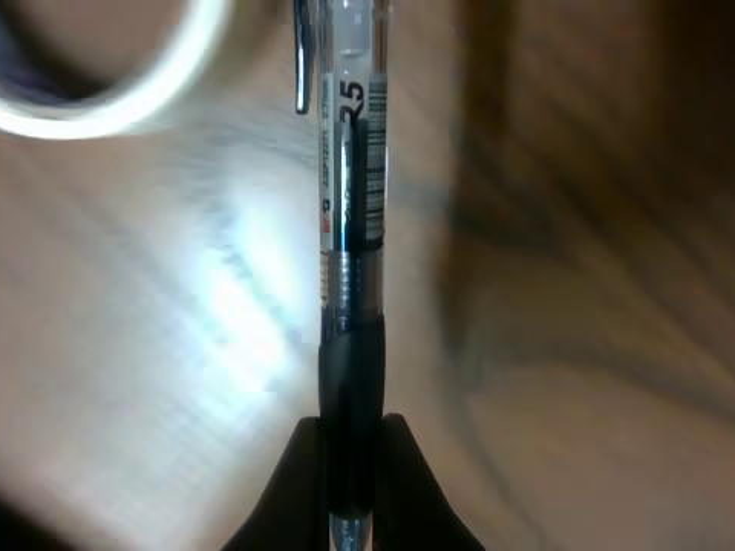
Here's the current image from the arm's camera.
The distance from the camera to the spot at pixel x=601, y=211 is 131 mm.
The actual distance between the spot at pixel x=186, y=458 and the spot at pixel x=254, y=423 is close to 31 mm.
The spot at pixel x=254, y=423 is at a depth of 163 mm.
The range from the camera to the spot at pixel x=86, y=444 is 174 mm.
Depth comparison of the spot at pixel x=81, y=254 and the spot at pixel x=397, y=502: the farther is the spot at pixel x=81, y=254.
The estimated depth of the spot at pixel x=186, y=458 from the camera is 171 mm.
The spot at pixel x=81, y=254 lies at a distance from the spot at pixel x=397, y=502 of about 132 mm.
